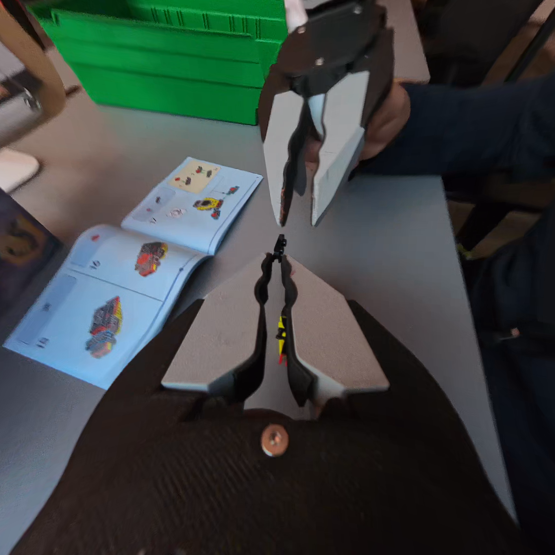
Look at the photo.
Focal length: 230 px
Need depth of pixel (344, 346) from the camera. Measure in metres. Pixel (344, 346) sits about 0.076 m away.
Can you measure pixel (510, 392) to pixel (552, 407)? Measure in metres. Around 0.031 m.
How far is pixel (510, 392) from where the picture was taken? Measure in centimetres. Around 20.4 cm.
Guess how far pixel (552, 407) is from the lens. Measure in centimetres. 17.3 cm or so.
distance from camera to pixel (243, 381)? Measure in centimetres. I'd say 7.0 cm.
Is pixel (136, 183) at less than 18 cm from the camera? no
